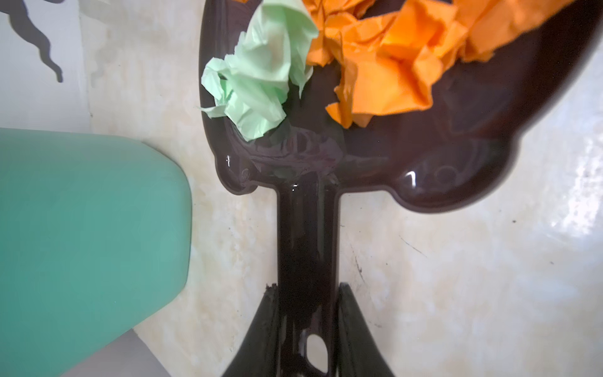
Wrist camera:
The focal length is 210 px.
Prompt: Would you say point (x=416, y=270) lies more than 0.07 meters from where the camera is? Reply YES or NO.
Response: YES.

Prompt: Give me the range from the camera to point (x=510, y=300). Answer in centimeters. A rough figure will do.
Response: 11 centimeters.

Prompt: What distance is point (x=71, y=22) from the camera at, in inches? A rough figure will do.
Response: 15 inches.

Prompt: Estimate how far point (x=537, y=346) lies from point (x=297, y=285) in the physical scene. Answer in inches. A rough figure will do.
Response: 5 inches.

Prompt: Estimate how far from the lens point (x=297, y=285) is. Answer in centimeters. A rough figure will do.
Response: 8 centimeters.

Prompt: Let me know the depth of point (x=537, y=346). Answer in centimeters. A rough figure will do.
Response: 10 centimeters.

